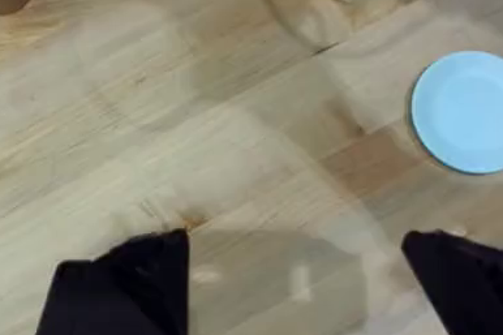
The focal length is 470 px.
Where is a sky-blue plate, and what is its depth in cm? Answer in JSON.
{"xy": [474, 106], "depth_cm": 43.1}
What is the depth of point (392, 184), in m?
0.426
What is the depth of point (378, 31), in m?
0.448
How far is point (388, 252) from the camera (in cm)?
41.7
